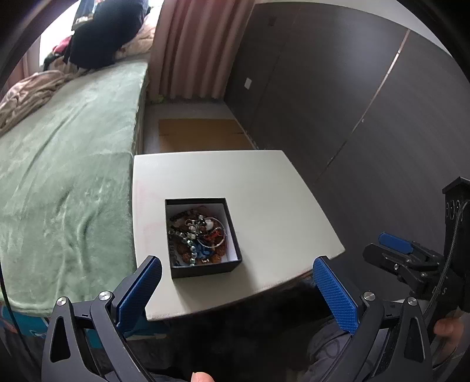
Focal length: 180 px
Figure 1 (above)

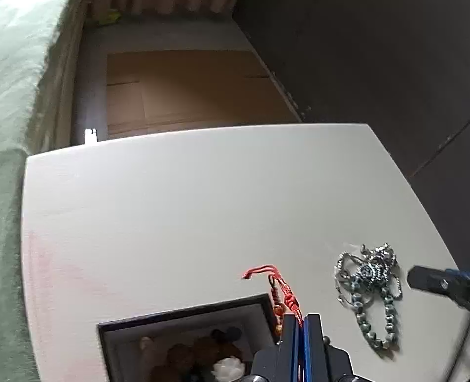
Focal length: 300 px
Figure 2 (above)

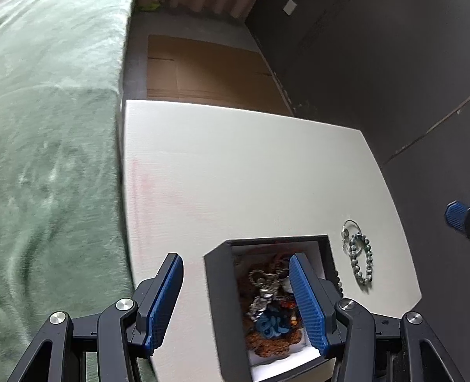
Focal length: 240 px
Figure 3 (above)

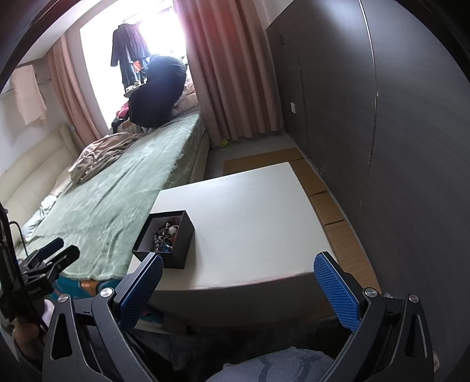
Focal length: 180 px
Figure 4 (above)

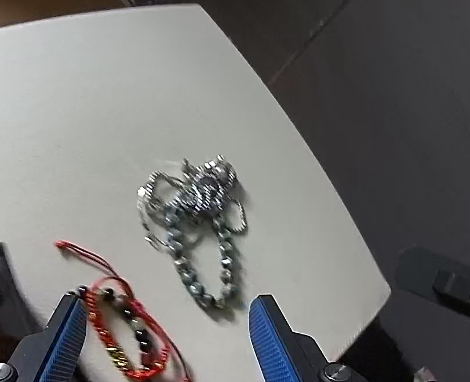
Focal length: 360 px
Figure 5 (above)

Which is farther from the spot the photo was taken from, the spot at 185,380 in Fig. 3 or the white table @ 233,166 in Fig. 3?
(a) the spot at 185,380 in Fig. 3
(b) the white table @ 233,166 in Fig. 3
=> (b) the white table @ 233,166 in Fig. 3
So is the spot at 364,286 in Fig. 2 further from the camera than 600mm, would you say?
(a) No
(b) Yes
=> (a) No
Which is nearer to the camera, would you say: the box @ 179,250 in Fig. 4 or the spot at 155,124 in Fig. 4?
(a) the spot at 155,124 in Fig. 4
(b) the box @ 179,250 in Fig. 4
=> (b) the box @ 179,250 in Fig. 4
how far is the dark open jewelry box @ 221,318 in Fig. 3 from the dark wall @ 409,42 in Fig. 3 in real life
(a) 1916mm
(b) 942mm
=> (b) 942mm
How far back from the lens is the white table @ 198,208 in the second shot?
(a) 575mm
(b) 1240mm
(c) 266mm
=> (c) 266mm
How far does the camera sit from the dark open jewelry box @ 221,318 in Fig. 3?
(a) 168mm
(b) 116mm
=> (a) 168mm
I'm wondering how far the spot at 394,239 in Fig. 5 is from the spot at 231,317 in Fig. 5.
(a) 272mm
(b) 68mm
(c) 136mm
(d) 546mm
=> (d) 546mm
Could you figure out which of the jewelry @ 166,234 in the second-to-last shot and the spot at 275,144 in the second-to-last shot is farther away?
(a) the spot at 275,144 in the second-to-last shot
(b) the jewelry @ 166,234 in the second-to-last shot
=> (a) the spot at 275,144 in the second-to-last shot
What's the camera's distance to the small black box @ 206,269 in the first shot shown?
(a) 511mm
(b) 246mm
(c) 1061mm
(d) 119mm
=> (b) 246mm
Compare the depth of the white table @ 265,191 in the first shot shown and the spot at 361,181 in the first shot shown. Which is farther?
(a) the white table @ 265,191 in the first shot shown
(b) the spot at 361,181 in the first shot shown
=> (b) the spot at 361,181 in the first shot shown
